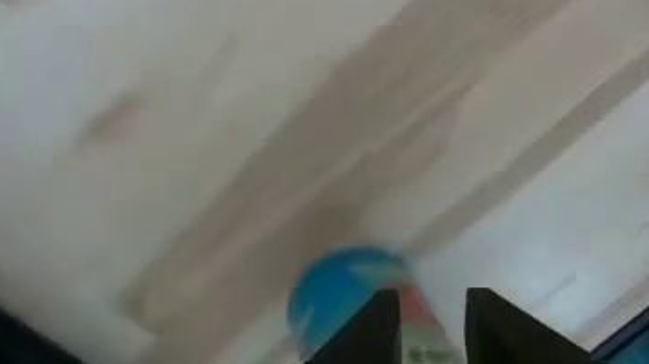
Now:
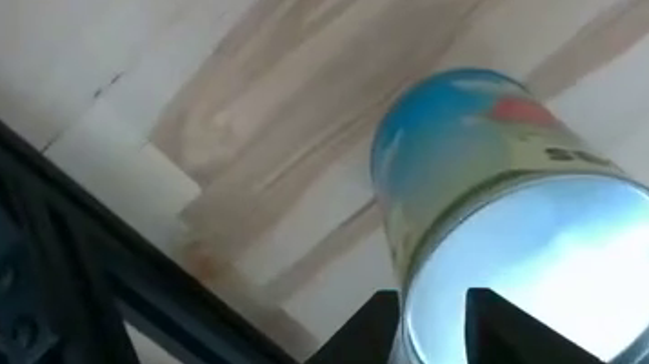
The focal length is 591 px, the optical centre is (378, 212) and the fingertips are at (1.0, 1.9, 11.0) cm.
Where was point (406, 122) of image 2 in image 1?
[314, 299]
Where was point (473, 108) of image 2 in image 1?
[364, 297]
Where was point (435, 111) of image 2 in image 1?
[335, 293]
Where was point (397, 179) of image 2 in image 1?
[310, 337]
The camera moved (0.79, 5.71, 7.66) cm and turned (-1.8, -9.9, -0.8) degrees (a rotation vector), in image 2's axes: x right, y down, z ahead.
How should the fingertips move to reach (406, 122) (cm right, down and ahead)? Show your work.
Match in image 1: (314, 299)
Lens distortion: small
Without the rotation = (314, 299) rotated by (1.8, 9.9, 0.8) degrees = (415, 280)
Disparity in y = 280 - 122 = 158 px
Pixels from centre = 280 - 212 = 68 px
Depth = (focal length * move down - pixels from centre * move ahead) / disparity = (591 * 5.71 - 68 * 7.66) / 158 = (3374.61 - 520.88) / 158 = 2853.73 / 158 = 18.1 cm
Right of the camera = (x - centre x) * depth / focal length = (406 - 378) * 18.1 / 591 = 0.9 cm
Down from the camera = (y - centre y) * depth / focal length = (122 - 212) * 18.1 / 591 = -2.8 cm
From the fingertips = (right, down, depth) - fingertips = (0.9, -2.8, 18.1) - (1.0, 1.9, 11.0) = (-0.1, -4.7, 7.1) cm
Between the fingers? no
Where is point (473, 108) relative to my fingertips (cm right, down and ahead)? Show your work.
Match in image 1: (364, 297)
Lens distortion: small
Without the rotation = (364, 297) rotated by (1.8, 9.9, 0.8) degrees = (466, 279)
Disparity in y = 279 - 108 = 171 px
Pixels from centre = 279 - 212 = 67 px
Depth = (focal length * move down - pixels from centre * move ahead) / disparity = (591 * 5.71 - 67 * 7.66) / 171 = (3374.61 - 513.22) / 171 = 2861.39 / 171 = 16.7 cm
Right of the camera = (x - centre x) * depth / focal length = (473 - 378) * 16.7 / 591 = 2.7 cm
Down from the camera = (y - centre y) * depth / focal length = (108 - 212) * 16.7 / 591 = -2.9 cm
From the fingertips = (right, down, depth) - fingertips = (2.7, -2.9, 16.7) - (1.0, 1.9, 11.0) = (1.7, -4.8, 5.7) cm
Between the fingers? no
